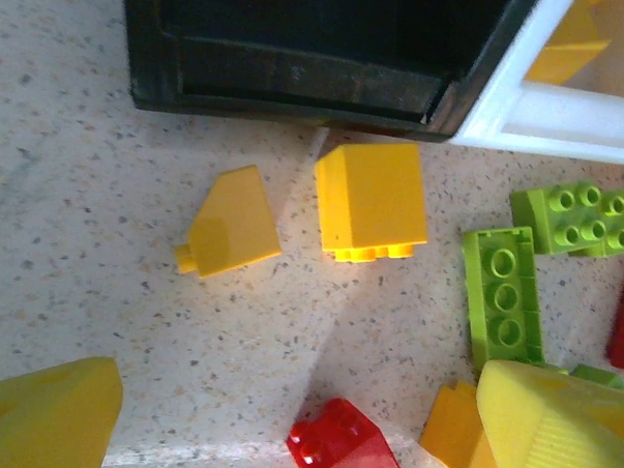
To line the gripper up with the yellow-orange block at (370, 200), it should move 0.026 m to the right and 0.017 m up.
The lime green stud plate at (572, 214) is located 0.165 m from the end effector's fingertips.
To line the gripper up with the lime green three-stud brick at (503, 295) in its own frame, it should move 0.095 m to the right and 0.038 m down.
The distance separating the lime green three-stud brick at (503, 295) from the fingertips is 0.135 m.
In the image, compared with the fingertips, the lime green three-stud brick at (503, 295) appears higher.
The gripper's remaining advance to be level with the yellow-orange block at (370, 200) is 0.068 m.
